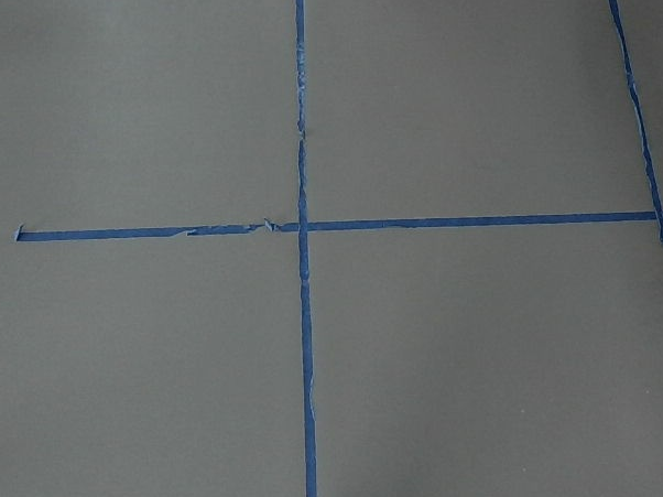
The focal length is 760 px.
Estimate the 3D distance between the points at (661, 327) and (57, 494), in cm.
62.8
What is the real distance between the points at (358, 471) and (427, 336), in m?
0.147
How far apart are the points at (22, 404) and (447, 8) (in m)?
0.653
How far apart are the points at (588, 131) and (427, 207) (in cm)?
21.8
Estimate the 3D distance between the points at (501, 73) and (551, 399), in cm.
37.7
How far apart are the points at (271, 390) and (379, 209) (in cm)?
22.2
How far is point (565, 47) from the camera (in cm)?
95.0
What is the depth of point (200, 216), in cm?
83.8
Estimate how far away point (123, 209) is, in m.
0.832
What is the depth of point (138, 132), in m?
0.876
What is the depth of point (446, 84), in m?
0.916
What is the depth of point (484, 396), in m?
0.771
